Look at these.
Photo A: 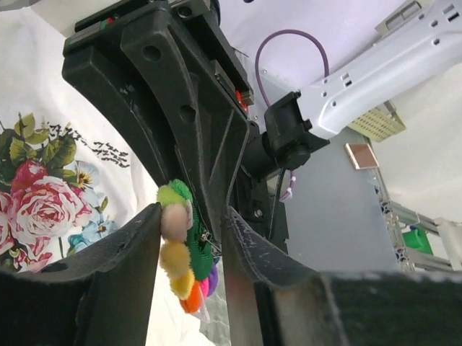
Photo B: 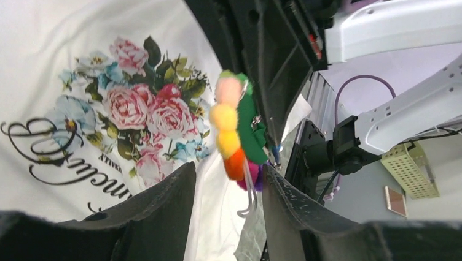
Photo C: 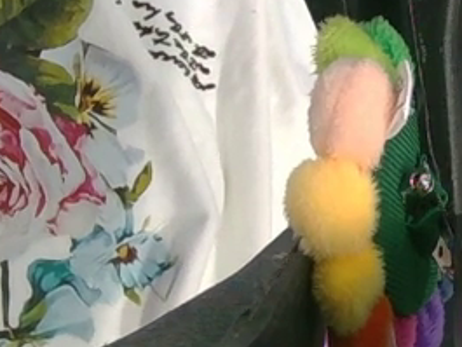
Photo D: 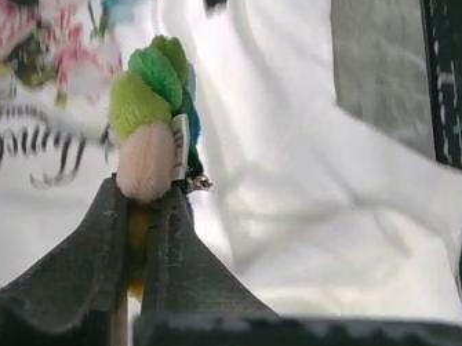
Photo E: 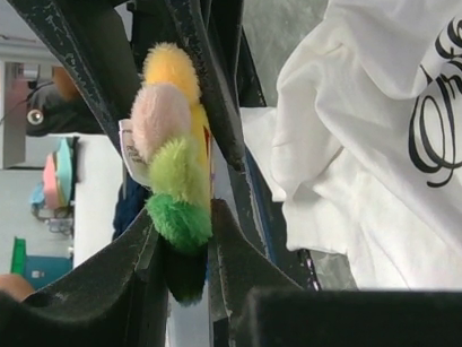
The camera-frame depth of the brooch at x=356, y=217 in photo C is 11.6 cm.
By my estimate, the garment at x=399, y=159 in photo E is 28.2 cm from the camera.
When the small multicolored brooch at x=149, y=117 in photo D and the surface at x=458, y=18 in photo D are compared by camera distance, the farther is the surface at x=458, y=18 in photo D.
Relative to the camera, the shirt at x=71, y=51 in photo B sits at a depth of 31.6 cm.
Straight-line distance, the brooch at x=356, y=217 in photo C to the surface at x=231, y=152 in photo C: 22.9 cm.
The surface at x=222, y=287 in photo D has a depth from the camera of 8.5 cm.
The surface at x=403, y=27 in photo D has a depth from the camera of 38.4 cm.
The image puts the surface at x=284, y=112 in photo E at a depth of 36.4 cm.
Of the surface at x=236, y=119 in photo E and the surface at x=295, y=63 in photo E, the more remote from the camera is the surface at x=295, y=63 in photo E.
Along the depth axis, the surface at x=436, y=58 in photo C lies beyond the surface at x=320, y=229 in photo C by 2.5 cm.
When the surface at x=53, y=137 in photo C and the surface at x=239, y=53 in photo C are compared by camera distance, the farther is the surface at x=239, y=53 in photo C.
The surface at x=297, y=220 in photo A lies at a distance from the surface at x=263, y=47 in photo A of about 37.7 cm.
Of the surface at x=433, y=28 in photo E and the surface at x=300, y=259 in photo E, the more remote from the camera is the surface at x=300, y=259 in photo E.
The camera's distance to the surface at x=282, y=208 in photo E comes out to 46.9 cm.
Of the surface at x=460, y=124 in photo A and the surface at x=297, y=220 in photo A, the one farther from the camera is the surface at x=460, y=124 in photo A.
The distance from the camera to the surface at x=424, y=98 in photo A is 131.2 cm.
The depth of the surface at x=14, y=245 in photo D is 38.5 cm.
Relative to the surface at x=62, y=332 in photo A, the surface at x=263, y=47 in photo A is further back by 62.8 cm.
